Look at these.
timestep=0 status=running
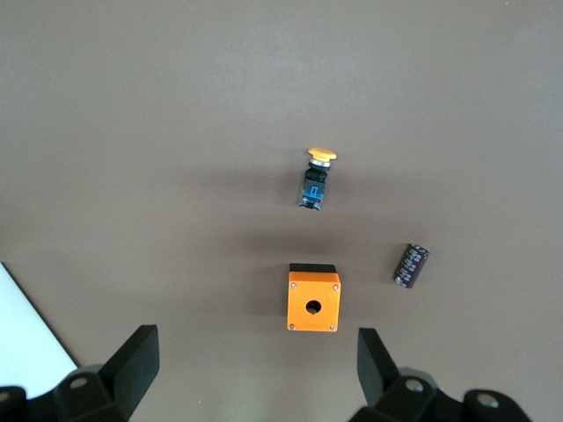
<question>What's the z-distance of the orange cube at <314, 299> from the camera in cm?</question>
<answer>47.8 cm.</answer>
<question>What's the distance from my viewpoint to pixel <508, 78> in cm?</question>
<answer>45.1 cm.</answer>
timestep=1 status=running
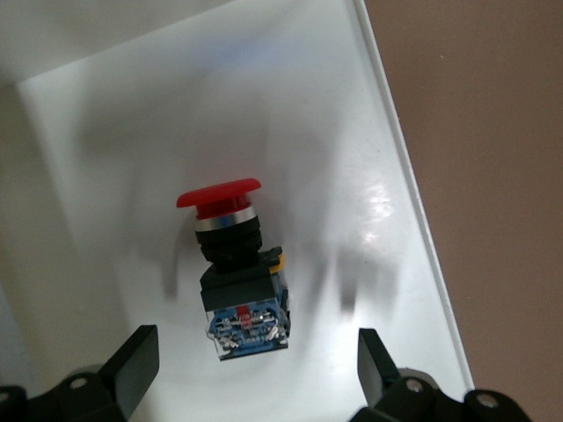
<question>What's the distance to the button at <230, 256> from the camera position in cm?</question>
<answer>16.1 cm.</answer>
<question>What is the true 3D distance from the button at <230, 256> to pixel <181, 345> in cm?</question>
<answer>7.5 cm.</answer>
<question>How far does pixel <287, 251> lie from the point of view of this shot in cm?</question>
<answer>18.9 cm.</answer>
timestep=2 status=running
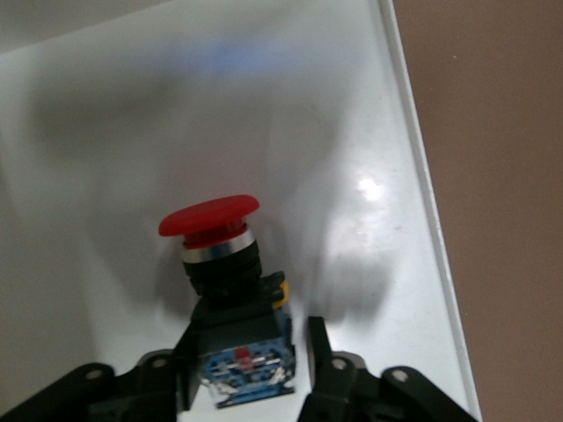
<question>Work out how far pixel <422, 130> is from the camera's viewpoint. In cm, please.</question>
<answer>17.0 cm.</answer>
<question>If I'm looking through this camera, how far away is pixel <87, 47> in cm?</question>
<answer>15.4 cm.</answer>
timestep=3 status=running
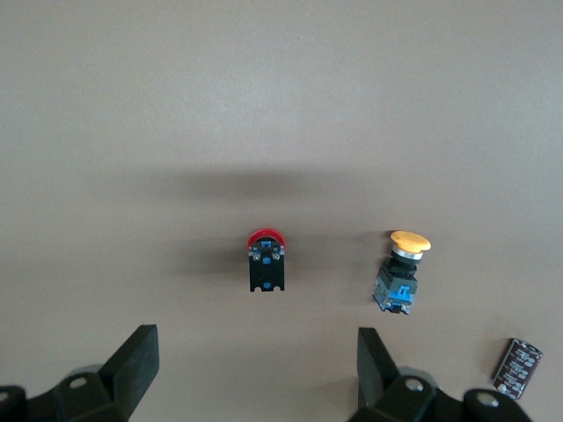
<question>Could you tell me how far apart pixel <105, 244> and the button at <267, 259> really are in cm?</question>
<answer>17.9 cm.</answer>
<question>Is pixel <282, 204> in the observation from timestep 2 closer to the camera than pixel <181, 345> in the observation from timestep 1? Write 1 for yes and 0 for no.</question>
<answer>1</answer>
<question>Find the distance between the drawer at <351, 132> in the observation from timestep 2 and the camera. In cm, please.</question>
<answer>15.6 cm.</answer>
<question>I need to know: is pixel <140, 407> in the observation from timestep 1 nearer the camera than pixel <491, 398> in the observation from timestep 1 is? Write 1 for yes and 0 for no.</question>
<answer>0</answer>
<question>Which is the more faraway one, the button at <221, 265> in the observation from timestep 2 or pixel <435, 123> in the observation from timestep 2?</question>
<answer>Pixel <435, 123> in the observation from timestep 2.</answer>
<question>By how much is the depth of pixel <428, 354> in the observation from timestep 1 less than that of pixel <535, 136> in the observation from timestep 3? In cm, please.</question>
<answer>16.1 cm.</answer>
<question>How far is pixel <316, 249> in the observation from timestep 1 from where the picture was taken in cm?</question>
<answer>18.8 cm.</answer>
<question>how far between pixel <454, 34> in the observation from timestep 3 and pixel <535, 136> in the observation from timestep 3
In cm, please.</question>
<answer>13.8 cm.</answer>
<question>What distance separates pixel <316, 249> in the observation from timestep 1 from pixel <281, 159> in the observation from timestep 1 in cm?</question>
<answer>5.3 cm.</answer>
